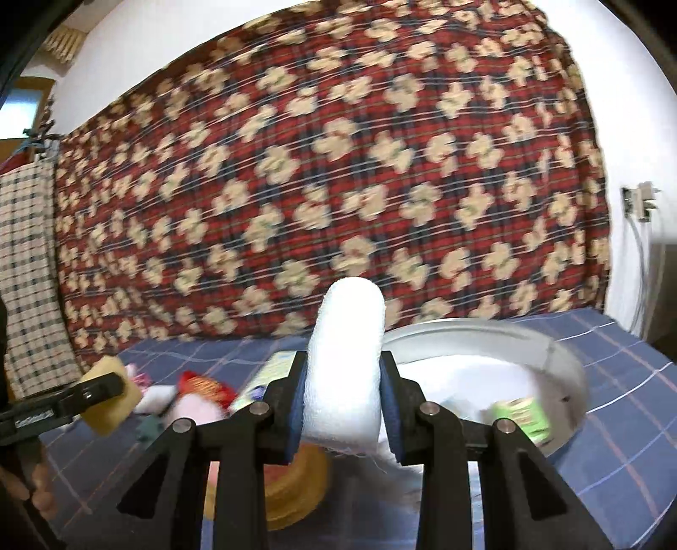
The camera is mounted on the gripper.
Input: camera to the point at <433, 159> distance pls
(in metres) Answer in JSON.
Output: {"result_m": 0.388}
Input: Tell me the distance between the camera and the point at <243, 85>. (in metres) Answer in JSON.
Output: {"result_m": 0.380}
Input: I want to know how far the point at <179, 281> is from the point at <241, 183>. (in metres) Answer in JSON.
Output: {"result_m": 0.254}
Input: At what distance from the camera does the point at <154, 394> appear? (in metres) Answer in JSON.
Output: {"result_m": 0.277}
